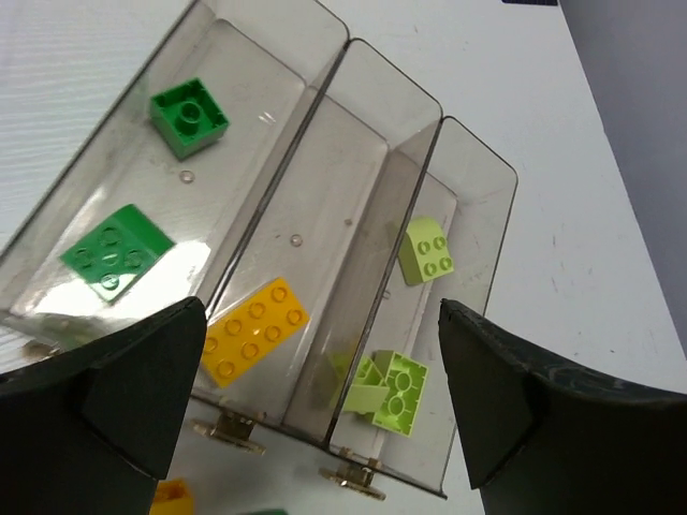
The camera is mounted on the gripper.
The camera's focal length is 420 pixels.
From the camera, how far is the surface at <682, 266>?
About 51.7 cm from the camera.
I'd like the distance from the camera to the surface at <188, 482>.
It's roughly 22.8 cm from the lens.
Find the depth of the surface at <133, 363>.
Estimated at 9.8 cm.
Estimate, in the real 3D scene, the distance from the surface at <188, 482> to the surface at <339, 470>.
They're about 8.3 cm apart.
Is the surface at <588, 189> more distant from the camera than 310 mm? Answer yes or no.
yes
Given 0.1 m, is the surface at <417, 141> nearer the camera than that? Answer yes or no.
no
